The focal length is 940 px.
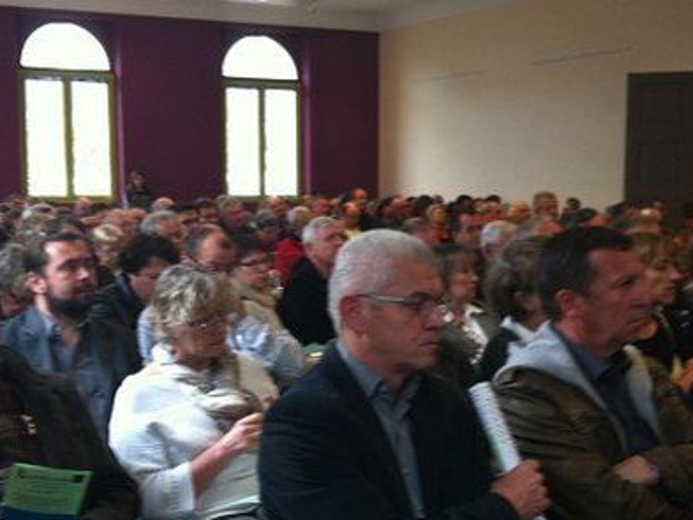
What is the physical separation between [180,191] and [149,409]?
13.7 meters

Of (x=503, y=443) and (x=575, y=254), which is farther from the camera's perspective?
(x=575, y=254)

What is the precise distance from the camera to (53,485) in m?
2.21

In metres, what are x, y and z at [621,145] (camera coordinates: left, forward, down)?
(-3.77, 12.80, -1.57)

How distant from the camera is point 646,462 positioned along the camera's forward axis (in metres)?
2.22

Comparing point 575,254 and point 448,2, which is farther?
point 448,2

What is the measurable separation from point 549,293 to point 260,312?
6.50 ft

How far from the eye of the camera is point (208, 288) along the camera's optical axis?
294 centimetres

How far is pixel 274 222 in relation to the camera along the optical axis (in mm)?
8837

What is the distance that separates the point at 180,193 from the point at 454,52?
5.25 m

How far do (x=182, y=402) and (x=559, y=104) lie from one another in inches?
467

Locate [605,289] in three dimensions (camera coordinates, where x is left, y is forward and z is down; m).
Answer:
(-0.67, 2.40, 0.08)

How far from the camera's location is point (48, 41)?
15282mm

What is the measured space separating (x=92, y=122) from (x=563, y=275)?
1420cm

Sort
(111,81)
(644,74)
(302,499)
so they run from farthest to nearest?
(111,81)
(644,74)
(302,499)

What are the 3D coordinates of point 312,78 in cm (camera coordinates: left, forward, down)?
(61, 1720, -332)

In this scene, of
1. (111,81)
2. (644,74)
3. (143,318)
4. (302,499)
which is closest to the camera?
(302,499)

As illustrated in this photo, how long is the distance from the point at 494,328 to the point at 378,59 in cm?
1401

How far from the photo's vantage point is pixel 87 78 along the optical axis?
50.7 feet

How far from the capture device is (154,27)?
15664 millimetres

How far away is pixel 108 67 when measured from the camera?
1566cm

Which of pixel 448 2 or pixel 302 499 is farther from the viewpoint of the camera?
pixel 448 2

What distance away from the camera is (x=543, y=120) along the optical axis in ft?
46.2
